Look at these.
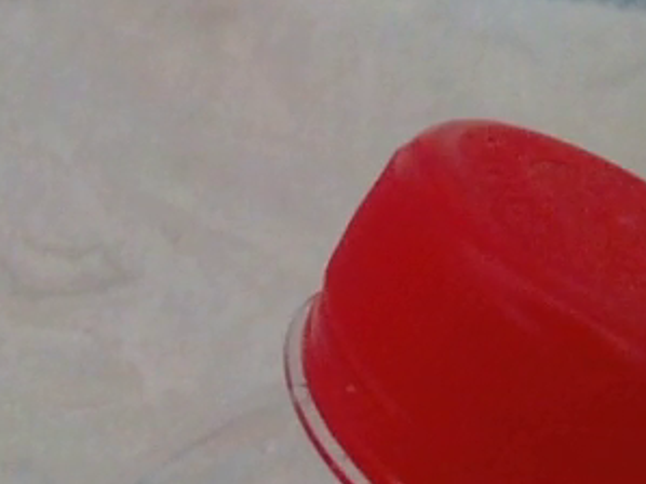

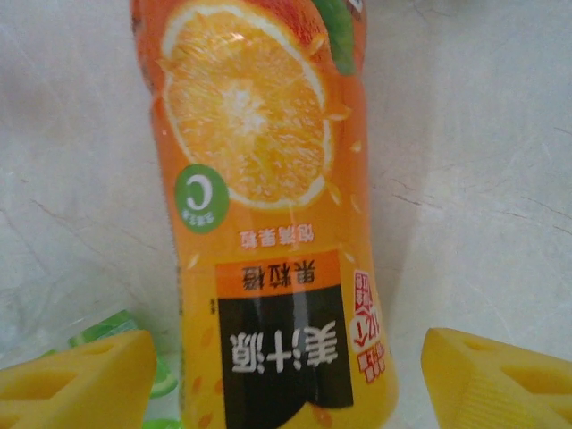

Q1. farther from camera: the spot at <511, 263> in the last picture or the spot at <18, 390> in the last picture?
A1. spot at <511, 263> in the last picture

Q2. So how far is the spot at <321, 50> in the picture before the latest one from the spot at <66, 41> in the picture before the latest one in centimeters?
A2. 15.7

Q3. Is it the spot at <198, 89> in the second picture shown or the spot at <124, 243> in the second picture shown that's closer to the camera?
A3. spot at <198, 89> in the second picture shown

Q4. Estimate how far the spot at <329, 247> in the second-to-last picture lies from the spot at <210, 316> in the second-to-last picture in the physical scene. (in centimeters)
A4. 6.5

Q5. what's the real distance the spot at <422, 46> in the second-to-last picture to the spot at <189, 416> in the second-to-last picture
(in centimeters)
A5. 23.9

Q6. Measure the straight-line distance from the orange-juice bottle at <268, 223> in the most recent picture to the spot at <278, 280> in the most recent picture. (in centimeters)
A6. 1.2

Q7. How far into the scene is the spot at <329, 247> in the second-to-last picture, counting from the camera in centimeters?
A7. 40.5

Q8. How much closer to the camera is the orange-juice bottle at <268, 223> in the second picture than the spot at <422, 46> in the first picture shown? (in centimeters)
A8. 39.8

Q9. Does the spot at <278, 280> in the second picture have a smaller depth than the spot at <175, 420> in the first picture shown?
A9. yes

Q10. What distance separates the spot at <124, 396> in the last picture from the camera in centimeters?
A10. 7.7

